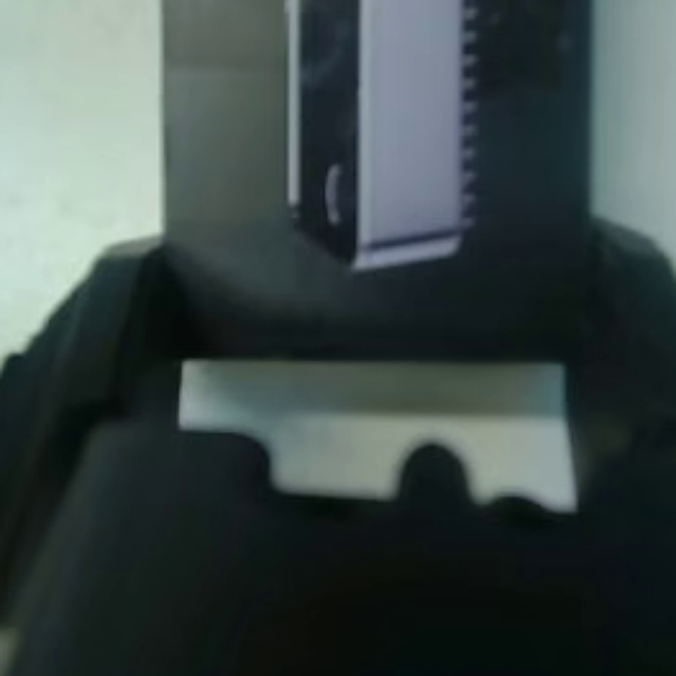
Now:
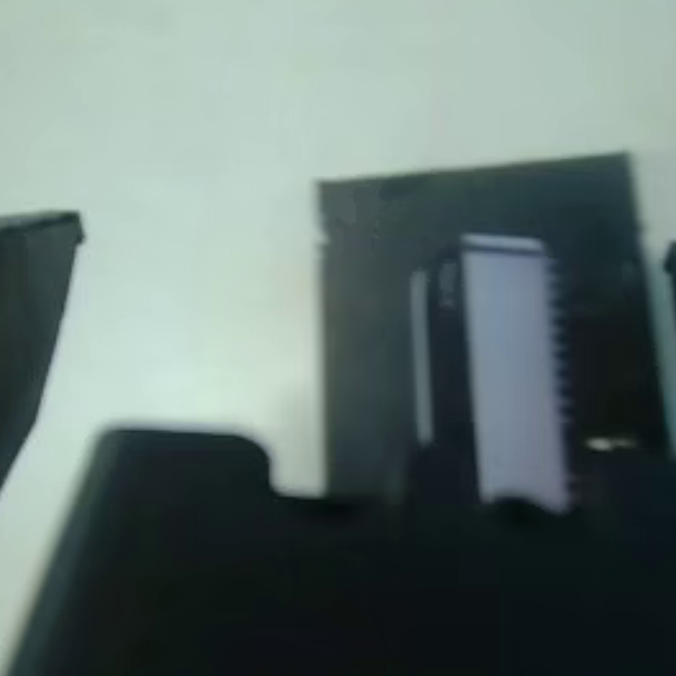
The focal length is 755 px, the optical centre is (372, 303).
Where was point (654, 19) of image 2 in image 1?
out of view
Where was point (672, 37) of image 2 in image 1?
out of view
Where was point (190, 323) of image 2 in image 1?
out of view
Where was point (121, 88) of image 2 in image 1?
out of view
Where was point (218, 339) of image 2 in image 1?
out of view
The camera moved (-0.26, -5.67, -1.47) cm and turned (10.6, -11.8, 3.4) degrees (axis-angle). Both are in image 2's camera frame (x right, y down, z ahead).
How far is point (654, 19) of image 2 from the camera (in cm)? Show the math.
In image 1: out of view, so can't triangulate
Depth ≈ 17.8 cm
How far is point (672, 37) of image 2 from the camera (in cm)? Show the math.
In image 1: out of view, so can't triangulate
Depth ≈ 17.5 cm
